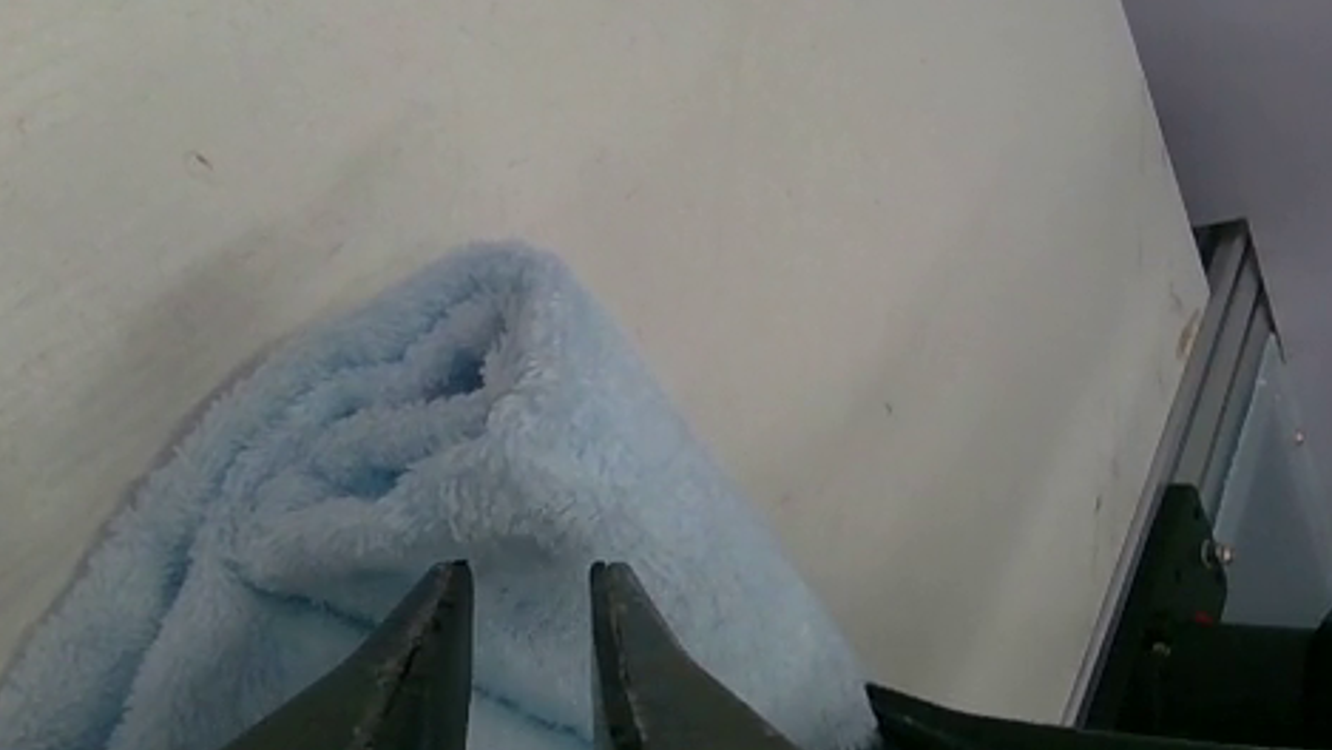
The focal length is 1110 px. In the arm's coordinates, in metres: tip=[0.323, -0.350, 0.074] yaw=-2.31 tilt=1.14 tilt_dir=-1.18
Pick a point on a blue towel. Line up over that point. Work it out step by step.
Blue towel: at (472, 419)
Where the gripper would land: (391, 569)
Offset right in the picture: about 0.006 m
Offset up in the picture: about 0.023 m
Picture right, in the arm's axes = (cos(yaw), sin(yaw)) = (cos(-2.31), sin(-2.31)) = (-0.674, -0.739)
Picture up, in the arm's axes = (-sin(yaw), cos(yaw)) = (0.739, -0.674)
Move = offset right * picture right + offset up * picture up = 0.006 * (-0.674, -0.739) + 0.023 * (0.739, -0.674) = (0.013, -0.020) m
Target = tip + move = (0.323, -0.350) + (0.013, -0.020) = (0.336, -0.370) m
Distance to move = sqrt(0.013^2 + (-0.020)^2) = 0.024 m
Lined up already (within 0.02 m)? 0.024 >= 0.02, so no
